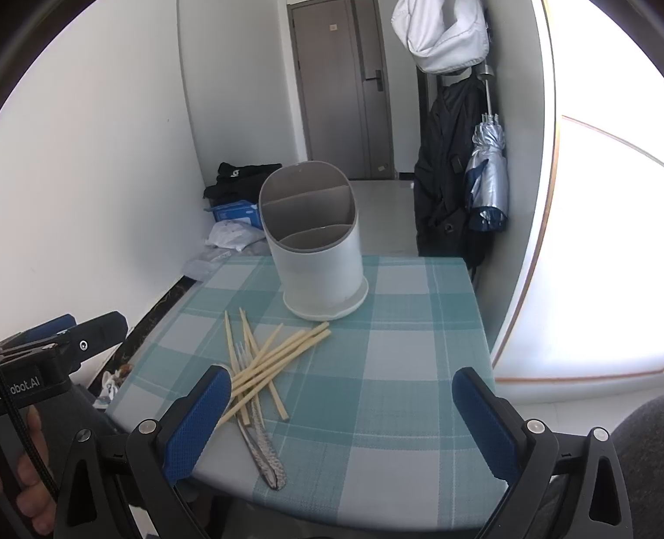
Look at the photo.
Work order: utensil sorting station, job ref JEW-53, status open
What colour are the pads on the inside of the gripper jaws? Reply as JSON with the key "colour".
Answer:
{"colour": "blue"}
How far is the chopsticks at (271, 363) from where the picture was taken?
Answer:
Approximately 285 mm
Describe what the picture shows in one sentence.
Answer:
A wide-angle gripper view of a small table with a checked cloth, holding a pile of chopsticks and forks next to a white divided utensil holder, with a door and hanging items behind.
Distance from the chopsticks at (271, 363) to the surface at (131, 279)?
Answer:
Approximately 1040 mm
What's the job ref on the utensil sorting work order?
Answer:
The job ref is JEW-53.
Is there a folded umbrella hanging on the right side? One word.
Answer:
Yes
